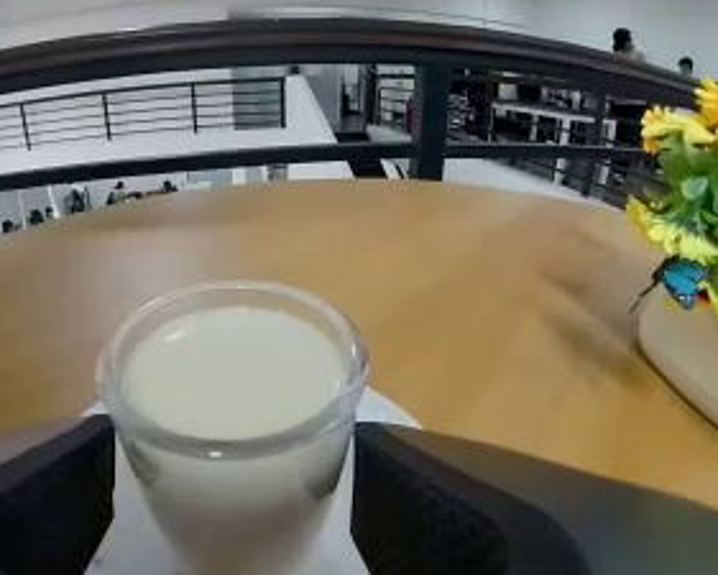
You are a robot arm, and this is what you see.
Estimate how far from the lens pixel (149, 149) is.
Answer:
The estimated depth of pixel (149, 149) from the camera is 449.8 centimeters.
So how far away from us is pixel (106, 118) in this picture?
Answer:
From the viewpoint of this photo, pixel (106, 118) is 423.4 centimeters away.
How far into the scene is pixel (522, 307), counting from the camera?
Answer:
Pixel (522, 307) is at a depth of 27.0 centimeters.
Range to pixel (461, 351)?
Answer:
From the lens, pixel (461, 351) is about 22.5 centimeters away.
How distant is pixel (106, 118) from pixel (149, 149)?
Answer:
Pixel (149, 149) and pixel (106, 118) sit about 82.6 centimeters from each other.
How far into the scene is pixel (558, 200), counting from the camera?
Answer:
Pixel (558, 200) has a depth from the camera of 50.0 centimeters.
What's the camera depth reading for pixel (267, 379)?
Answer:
The camera is separated from pixel (267, 379) by 7.5 centimeters.
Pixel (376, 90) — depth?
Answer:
Pixel (376, 90) has a depth from the camera of 598.3 centimeters.
